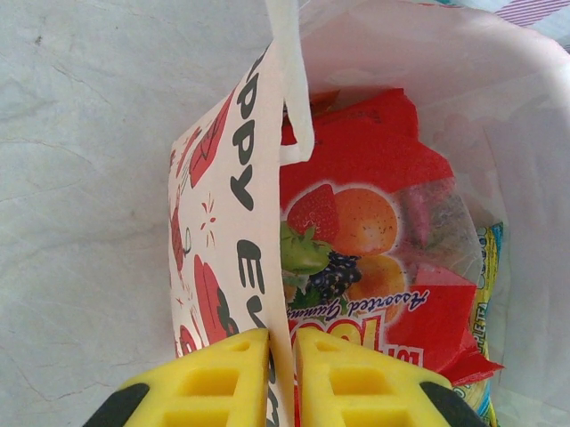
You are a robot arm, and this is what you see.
[request] Can you tell me which is farther away, the paper bag seen at <223, 231> or the red pouch seen at <365, 169>? Tell me briefly.
[reply] It's the red pouch.
[request] Can you tell how far point <448, 344> is from the camera? Tell me briefly.
[reply] 15.3 centimetres, roughly.
[request] Of point <139, 292> and point <351, 95>, which is a longer way from the camera? Tell me briefly.
[reply] Point <139, 292> sits farther back.
[request] Pick the farther one: point <514, 277> or point <526, 119>. Tell me briefly.
[reply] The more distant is point <514, 277>.
[request] distance camera point <327, 213>
Tell me briefly.
[reply] I'd estimate 16.8 centimetres.
